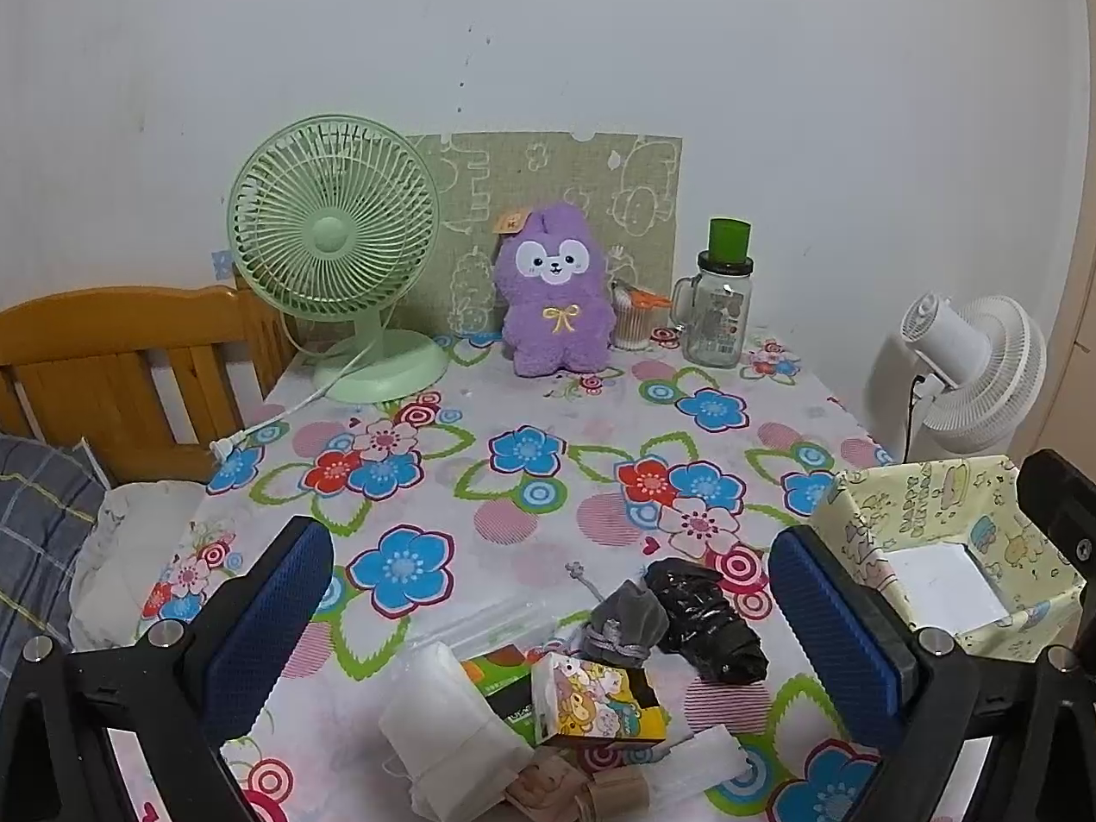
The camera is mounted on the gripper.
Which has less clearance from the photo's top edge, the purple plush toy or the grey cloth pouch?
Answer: The purple plush toy
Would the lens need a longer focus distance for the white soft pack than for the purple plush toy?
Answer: No
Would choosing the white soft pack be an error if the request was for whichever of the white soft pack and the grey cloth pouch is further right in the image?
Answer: Yes
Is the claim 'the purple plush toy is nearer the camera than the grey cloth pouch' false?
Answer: Yes
